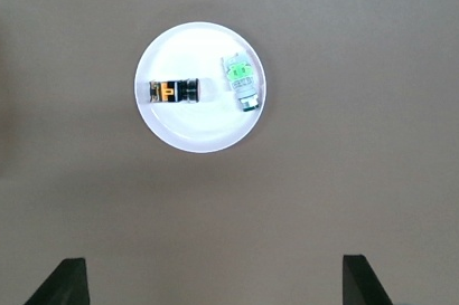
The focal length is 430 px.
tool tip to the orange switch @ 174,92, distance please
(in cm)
44.3 cm
